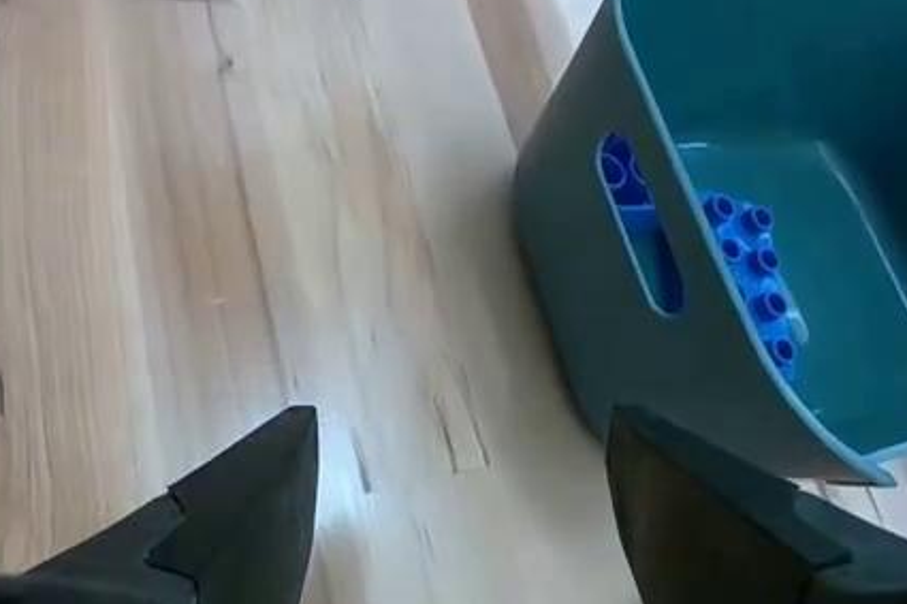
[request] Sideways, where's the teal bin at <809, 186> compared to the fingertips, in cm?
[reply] 16.8 right
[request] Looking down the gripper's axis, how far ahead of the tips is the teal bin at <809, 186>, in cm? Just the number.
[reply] 20.2
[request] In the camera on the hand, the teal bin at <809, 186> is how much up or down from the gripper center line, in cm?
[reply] 0.6 up
